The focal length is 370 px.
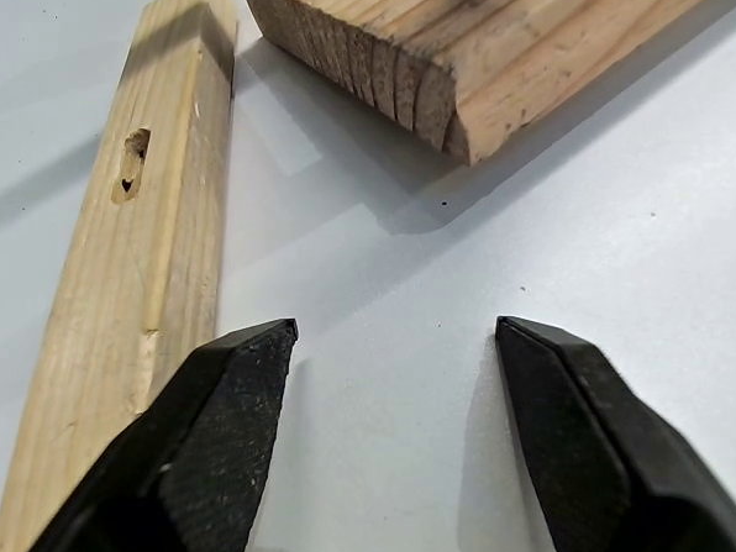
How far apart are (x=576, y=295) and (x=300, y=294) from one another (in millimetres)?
82

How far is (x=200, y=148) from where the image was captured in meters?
0.141

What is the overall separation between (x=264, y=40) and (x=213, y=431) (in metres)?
0.206

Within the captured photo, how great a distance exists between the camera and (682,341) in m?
0.088

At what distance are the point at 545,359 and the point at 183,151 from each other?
0.126m

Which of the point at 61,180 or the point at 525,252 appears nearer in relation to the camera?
the point at 525,252

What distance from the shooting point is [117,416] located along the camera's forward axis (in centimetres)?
8.9

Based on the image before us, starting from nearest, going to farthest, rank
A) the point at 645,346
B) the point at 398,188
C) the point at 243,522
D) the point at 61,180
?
the point at 243,522, the point at 645,346, the point at 398,188, the point at 61,180

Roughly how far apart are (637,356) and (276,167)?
0.453ft

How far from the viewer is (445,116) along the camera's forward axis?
0.349 ft

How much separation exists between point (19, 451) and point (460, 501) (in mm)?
109

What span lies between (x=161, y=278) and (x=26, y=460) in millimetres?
54

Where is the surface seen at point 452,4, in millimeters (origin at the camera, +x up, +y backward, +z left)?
(76, -110, -24)

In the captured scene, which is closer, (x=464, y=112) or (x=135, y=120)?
(x=464, y=112)

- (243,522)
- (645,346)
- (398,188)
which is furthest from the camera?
(398,188)

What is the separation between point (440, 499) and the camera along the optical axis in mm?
83

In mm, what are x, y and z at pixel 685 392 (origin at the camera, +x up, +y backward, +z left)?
(-27, -83, -75)

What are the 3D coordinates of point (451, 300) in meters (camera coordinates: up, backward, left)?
(-0.007, -0.108, -0.025)

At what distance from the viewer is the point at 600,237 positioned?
0.107 m

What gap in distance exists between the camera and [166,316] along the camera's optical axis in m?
0.100

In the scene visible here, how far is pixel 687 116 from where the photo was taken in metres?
0.119

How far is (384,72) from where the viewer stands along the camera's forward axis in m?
0.118

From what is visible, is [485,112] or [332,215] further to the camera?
[332,215]
